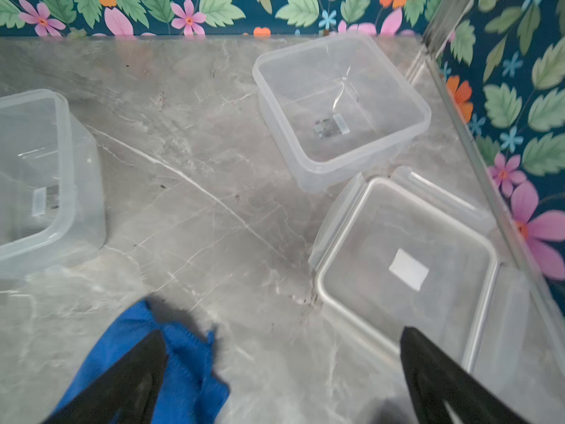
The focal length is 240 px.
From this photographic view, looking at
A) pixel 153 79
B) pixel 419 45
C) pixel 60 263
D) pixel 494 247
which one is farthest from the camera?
pixel 419 45

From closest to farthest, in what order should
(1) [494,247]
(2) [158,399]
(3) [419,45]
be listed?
1. (2) [158,399]
2. (1) [494,247]
3. (3) [419,45]

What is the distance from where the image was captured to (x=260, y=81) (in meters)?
0.29

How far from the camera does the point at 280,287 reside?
26.7cm

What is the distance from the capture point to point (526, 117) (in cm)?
34.7

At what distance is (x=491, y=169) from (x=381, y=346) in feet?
1.13

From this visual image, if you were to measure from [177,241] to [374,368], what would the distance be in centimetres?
24.8

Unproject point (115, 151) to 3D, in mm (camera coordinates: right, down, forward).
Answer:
(-231, -78, 318)

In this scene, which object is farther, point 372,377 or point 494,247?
point 494,247

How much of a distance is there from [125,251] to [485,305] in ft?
1.35

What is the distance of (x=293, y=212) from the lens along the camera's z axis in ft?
0.98

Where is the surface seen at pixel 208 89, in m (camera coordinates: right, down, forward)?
(-0.116, -0.182, 0.368)

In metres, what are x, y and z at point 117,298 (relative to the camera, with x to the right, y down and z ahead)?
(-0.179, 0.087, 0.254)

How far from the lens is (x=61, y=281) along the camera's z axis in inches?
10.10

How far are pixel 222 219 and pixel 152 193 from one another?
9.9 cm

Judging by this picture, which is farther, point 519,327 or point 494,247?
point 494,247

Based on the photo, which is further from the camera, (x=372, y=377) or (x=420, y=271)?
(x=420, y=271)

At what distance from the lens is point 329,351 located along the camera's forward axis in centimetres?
24.7

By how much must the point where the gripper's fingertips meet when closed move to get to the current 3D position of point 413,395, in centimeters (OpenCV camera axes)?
(5.0, 1.4, -0.7)

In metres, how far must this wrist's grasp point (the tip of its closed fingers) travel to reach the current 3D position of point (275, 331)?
0.17

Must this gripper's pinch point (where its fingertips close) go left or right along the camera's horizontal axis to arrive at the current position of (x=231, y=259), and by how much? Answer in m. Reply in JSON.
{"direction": "left", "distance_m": 0.057}

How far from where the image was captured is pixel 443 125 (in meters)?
0.37

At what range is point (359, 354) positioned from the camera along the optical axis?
247 mm

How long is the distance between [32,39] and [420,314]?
0.71 metres

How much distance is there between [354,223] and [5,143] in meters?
0.42

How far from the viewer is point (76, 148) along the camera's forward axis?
24.4cm

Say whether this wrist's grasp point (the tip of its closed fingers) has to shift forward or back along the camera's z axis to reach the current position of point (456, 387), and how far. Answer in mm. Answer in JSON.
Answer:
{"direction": "back", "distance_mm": 29}
